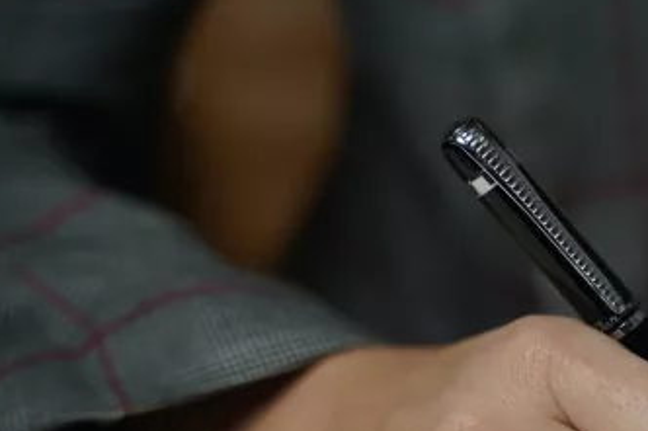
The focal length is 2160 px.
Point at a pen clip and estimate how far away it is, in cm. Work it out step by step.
Location: (531, 207)
Endpoints: (453, 127), (629, 311)
Span in the image = √((629 − 453)² + (311 − 127)²) = 255 px
Actual span ≈ 4.9 cm
Depth = focal length × actual span / span in the image = 2160 × 4.9 / 255 = 41.5 cm
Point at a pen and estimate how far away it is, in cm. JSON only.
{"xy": [578, 272], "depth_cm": 42.3}
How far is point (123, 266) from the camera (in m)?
0.499
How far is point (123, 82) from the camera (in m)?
0.571
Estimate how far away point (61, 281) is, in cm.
49.8
